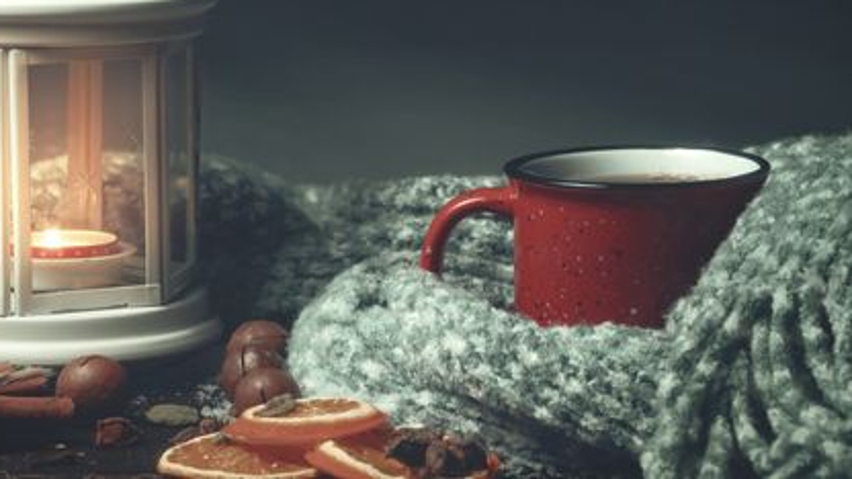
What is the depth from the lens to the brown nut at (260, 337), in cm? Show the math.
Edge pixels: (229, 336), (287, 336)
Physical size across the view: about 2.0 cm
Size in the image = 287 - 229 = 58 px
Focal length: about 3250 px
Distance from the camera = focal length * physical size / size in the image = 3250 * 2.0 / 58 = 112.1 cm
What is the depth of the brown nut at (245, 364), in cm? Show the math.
Edge pixels: (219, 383), (282, 352)
Physical size across the view: about 2.4 cm
Size in the image = sqrt((282 - 219)^2 + (383 - 352)^2) = 70 px
Distance from the camera = focal length * physical size / size in the image = 3250 * 2.4 / 70 = 111.4 cm
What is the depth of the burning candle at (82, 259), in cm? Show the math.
Edge pixels: (30, 259), (133, 255)
Physical size across the view: about 3.6 cm
Size in the image = sqrt((133 - 30)^2 + (259 - 255)^2) = 103 px
Distance from the camera = focal length * physical size / size in the image = 3250 * 3.6 / 103 = 113.6 cm
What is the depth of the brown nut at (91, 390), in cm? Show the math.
Edge pixels: (55, 386), (128, 386)
Physical size across the view: about 2.4 cm
Size in the image = 128 - 55 = 73 px
Distance from the camera = focal length * physical size / size in the image = 3250 * 2.4 / 73 = 106.8 cm
